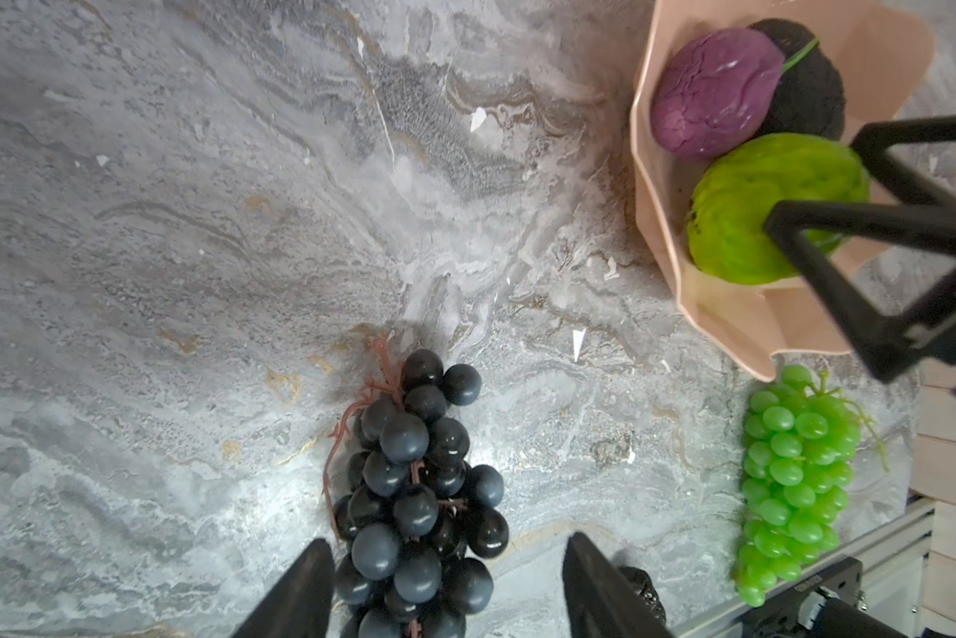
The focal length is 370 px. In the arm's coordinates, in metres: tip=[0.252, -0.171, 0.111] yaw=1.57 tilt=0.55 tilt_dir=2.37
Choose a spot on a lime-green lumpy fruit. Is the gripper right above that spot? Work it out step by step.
Lime-green lumpy fruit: at (782, 167)
Spot straight below the gripper: (389, 474)
Gap right in the picture ≈ 0.193 m
Gap up in the picture ≈ 0.123 m
Picture right, in the arm's axes = (cos(yaw), sin(yaw)) = (cos(1.57), sin(1.57)) = (0.001, 1.000)
Picture up, in the arm's axes = (-sin(yaw), cos(yaw)) = (-1.000, 0.001)
Move = gap right · picture right + gap up · picture up = 0.193 · (0.001, 1.000) + 0.123 · (-1.000, 0.001) = (-0.123, 0.193) m
New position = tip + move = (0.252, -0.171) + (-0.123, 0.193) = (0.129, 0.022) m
Distance to move = √((-0.123)² + 0.193²) = 0.229 m
Lined up (within 0.02 m)? 0.229 ≥ 0.02, so no
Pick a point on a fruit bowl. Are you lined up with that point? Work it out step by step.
Fruit bowl: at (763, 320)
Spot straight below the gripper: (389, 474)
Gap right in the picture ≈ 0.241 m
Gap up in the picture ≈ 0.051 m
Picture right, in the arm's axes = (cos(yaw), sin(yaw)) = (cos(1.57), sin(1.57)) = (0.001, 1.000)
Picture up, in the arm's axes = (-sin(yaw), cos(yaw)) = (-1.000, 0.001)
Move = gap right · picture right + gap up · picture up = 0.241 · (0.001, 1.000) + 0.051 · (-1.000, 0.001) = (-0.051, 0.241) m
New position = tip + move = (0.252, -0.171) + (-0.051, 0.241) = (0.201, 0.070) m
Distance to move = √((-0.051)² + 0.241²) = 0.246 m
Lined up (within 0.02 m)? 0.246 ≥ 0.02, so no
